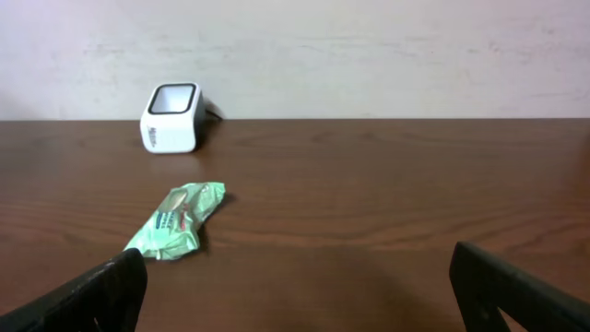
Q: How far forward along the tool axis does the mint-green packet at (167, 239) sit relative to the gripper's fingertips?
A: 16.2 centimetres.
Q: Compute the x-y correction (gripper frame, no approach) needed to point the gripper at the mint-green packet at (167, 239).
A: Left by 12.3 centimetres / down by 11.6 centimetres.
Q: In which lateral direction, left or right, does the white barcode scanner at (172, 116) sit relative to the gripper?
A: Left.
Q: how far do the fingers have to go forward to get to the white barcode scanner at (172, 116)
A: 39.8 centimetres.
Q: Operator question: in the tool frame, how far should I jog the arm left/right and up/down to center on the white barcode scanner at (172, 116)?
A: Left by 19.6 centimetres / down by 5.8 centimetres.
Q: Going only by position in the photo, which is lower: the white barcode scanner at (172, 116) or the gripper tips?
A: The gripper tips.
